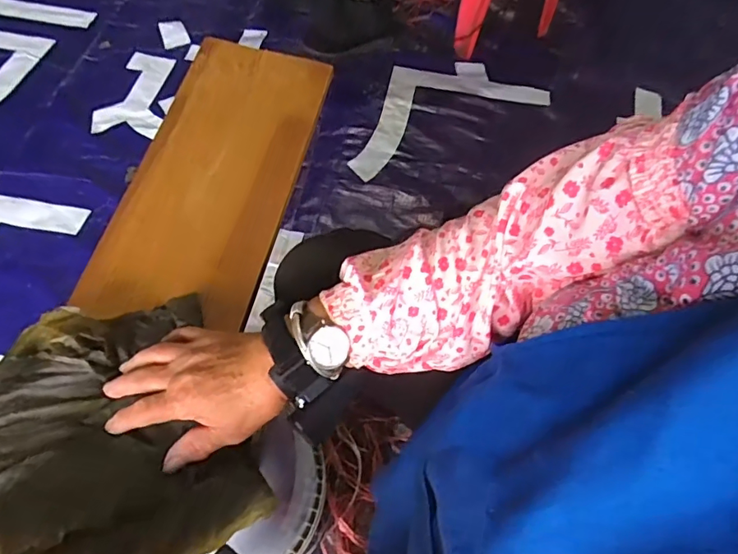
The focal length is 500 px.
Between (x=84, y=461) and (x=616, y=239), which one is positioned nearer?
(x=616, y=239)

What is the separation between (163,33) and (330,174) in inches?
25.02

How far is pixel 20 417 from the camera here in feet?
1.28

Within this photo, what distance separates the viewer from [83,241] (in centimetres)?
103.1

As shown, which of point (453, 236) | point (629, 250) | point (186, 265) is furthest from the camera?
point (186, 265)

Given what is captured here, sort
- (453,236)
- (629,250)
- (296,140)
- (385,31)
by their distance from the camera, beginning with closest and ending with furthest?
(629,250)
(453,236)
(296,140)
(385,31)

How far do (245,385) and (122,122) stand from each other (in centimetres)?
102.6

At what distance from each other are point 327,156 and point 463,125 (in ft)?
1.15

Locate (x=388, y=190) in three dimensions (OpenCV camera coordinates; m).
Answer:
(0.043, -0.188, 1.103)

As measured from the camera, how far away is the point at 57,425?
392 mm

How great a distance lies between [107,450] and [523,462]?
30.6 cm

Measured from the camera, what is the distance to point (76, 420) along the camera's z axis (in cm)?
39.5

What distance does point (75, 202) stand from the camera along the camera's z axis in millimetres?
1053

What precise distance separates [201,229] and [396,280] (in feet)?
0.86

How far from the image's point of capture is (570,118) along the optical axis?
123.5 centimetres

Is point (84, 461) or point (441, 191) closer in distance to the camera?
point (84, 461)

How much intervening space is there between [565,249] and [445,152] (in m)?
0.93

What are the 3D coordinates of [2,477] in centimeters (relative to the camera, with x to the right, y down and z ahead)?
(-26.7, 14.6, 36.2)

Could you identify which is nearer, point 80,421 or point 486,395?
point 486,395

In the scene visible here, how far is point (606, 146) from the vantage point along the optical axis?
0.937ft

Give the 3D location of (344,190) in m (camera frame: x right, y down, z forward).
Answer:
(-0.052, -0.187, 1.101)

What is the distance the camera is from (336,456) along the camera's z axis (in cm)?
79.1

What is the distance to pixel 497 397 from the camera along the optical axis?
296mm
